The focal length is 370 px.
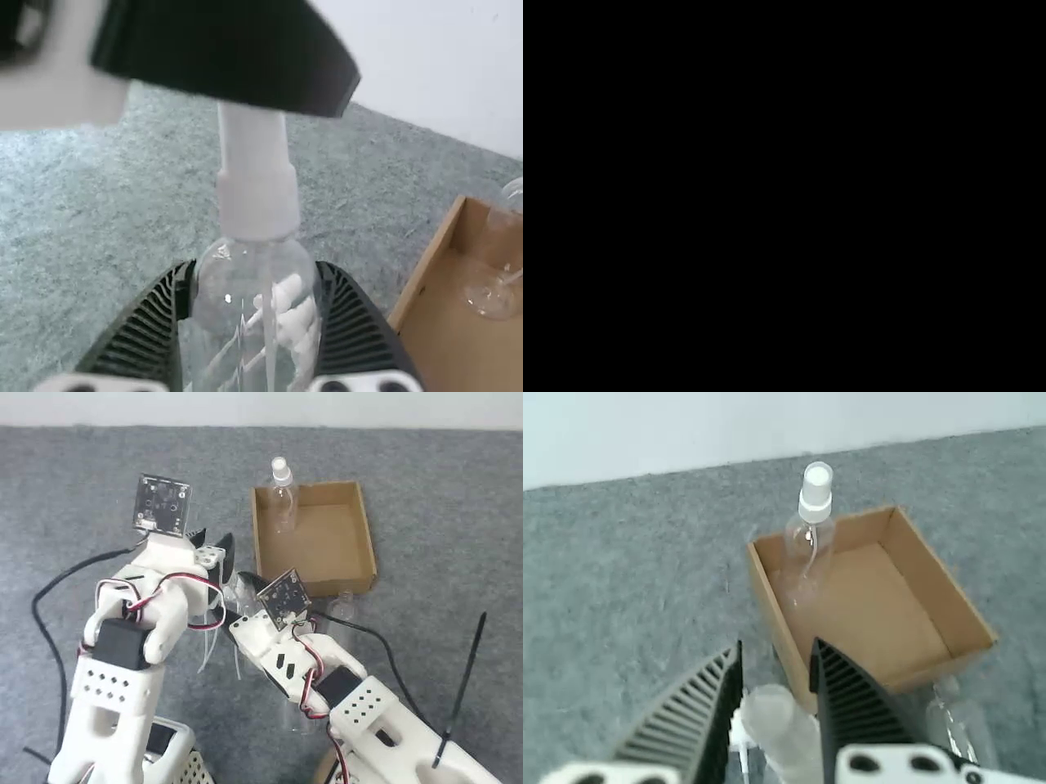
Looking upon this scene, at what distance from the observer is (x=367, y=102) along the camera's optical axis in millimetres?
529

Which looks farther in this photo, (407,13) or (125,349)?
(407,13)

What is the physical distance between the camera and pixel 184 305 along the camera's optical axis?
0.368 feet

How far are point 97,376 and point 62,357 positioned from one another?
0.671 feet

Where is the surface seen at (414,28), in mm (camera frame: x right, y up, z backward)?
(171, 197, -436)

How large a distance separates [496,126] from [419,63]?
0.383ft

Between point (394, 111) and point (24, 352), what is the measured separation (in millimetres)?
482

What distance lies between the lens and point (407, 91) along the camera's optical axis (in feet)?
1.588

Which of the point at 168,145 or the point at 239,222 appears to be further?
the point at 168,145

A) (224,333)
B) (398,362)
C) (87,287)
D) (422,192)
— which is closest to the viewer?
(398,362)

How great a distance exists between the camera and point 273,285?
0.360 feet

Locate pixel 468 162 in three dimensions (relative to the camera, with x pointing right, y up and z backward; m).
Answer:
(0.224, 0.039, -0.415)

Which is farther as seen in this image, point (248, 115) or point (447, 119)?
point (447, 119)

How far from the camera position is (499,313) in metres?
0.282

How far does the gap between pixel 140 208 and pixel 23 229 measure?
0.331ft

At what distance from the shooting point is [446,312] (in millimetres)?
283

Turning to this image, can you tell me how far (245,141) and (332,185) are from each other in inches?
12.34

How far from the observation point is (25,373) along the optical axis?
0.769 ft

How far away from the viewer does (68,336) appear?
0.251 meters

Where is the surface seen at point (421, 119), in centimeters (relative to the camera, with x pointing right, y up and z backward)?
(20.2, 10.2, -49.1)

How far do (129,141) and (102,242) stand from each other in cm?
14.9

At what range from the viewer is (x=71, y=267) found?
296 millimetres

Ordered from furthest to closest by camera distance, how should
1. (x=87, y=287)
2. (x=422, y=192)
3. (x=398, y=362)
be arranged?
(x=422, y=192) > (x=87, y=287) > (x=398, y=362)
